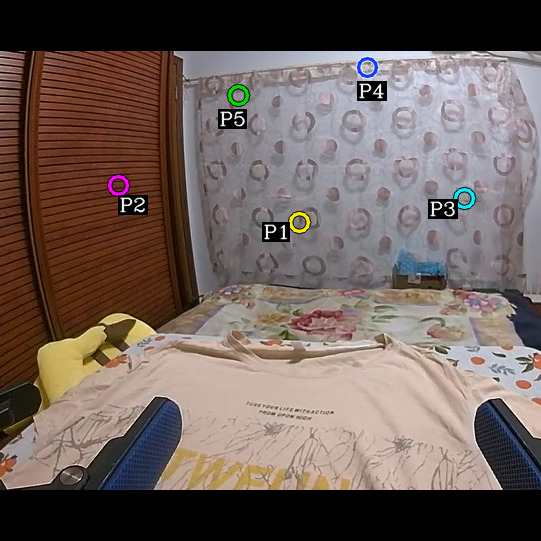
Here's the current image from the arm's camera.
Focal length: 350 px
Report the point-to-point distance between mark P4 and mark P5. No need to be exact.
86 centimetres
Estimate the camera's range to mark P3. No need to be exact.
192 centimetres
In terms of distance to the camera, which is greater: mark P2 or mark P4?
mark P4
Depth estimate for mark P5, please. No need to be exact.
227 centimetres
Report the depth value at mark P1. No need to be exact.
233 centimetres
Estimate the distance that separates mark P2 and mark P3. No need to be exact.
183 centimetres
